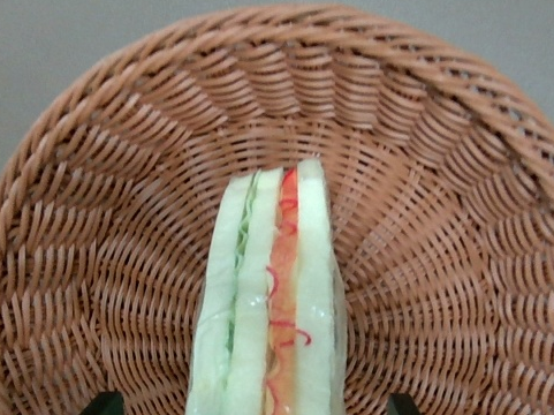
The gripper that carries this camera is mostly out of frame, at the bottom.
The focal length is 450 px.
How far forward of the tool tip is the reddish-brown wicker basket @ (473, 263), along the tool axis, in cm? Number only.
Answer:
7
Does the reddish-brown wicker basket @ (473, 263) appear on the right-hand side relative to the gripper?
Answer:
yes
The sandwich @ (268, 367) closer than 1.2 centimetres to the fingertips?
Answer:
no
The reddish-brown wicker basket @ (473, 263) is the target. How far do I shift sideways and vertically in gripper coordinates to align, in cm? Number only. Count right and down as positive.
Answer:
[10, -4]
